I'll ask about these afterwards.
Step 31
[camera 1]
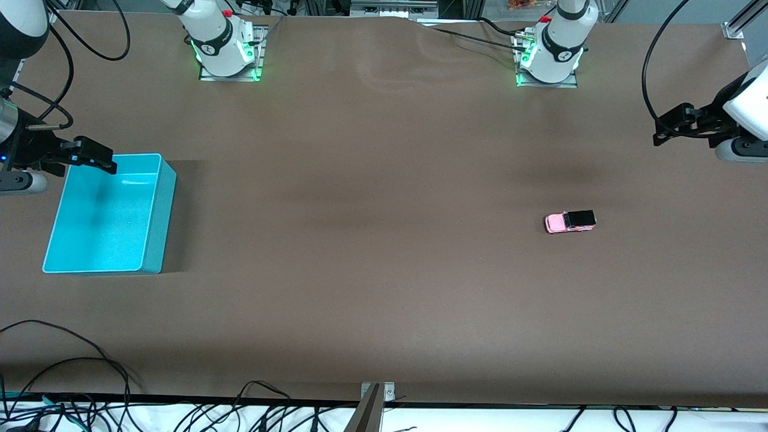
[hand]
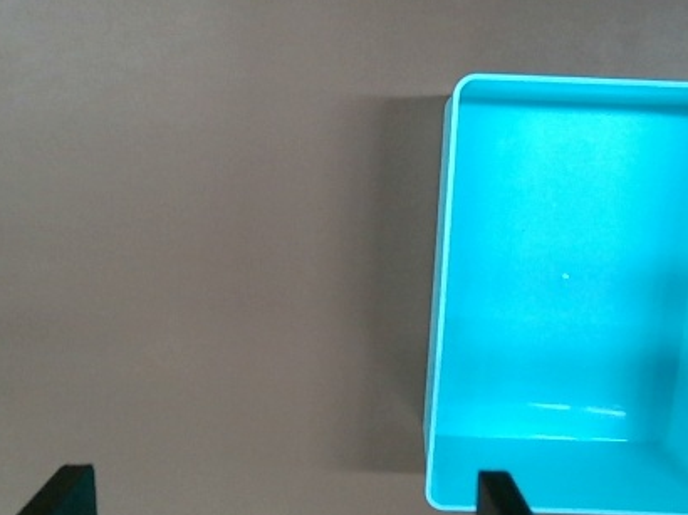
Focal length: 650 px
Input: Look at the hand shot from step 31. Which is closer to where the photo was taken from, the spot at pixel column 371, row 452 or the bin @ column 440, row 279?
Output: bin @ column 440, row 279
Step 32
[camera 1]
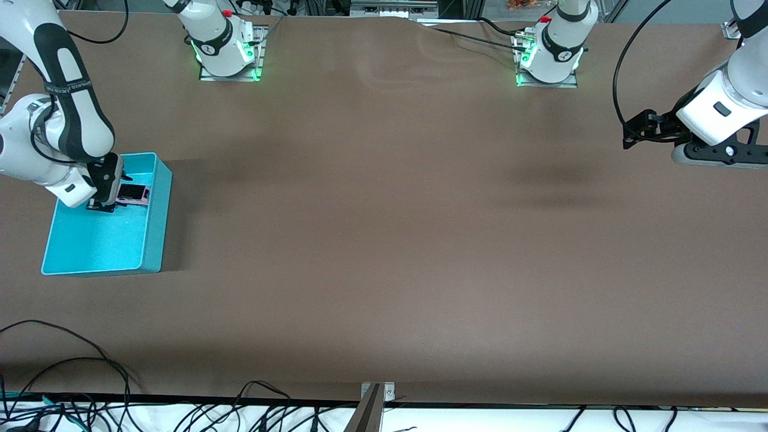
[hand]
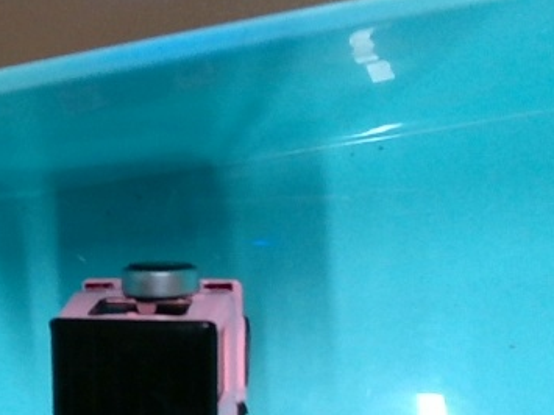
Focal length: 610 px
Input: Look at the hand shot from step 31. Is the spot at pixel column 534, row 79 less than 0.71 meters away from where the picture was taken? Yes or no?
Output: Yes
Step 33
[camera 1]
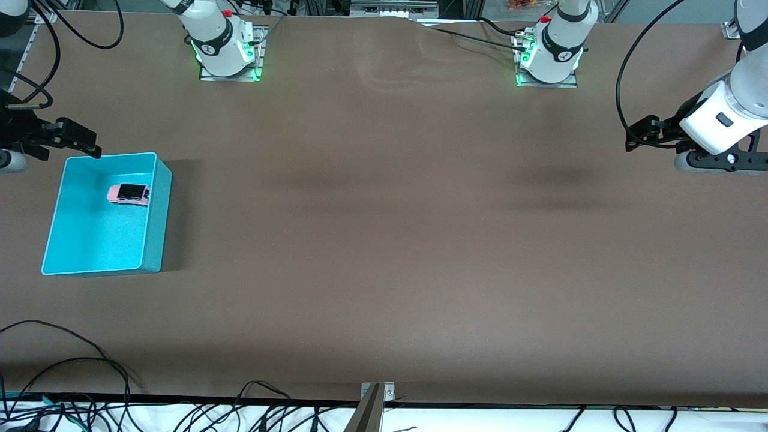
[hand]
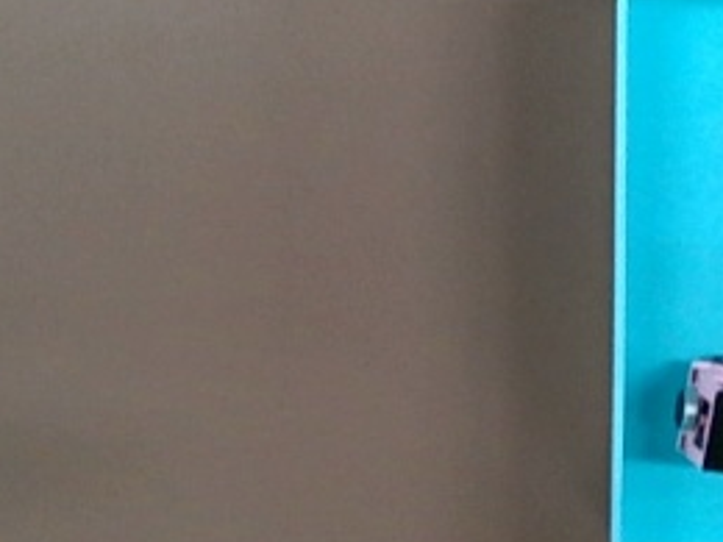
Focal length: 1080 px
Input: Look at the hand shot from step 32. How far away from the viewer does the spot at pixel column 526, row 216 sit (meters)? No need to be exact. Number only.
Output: 0.20
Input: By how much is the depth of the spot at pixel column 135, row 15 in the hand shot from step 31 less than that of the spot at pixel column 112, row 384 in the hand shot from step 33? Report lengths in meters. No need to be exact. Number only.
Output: 0.08
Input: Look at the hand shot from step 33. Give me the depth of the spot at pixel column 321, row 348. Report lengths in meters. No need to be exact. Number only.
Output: 0.58
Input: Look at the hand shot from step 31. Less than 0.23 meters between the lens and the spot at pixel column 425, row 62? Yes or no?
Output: No
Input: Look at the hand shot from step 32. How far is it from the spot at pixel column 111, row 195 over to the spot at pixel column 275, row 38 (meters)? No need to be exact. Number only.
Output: 0.10
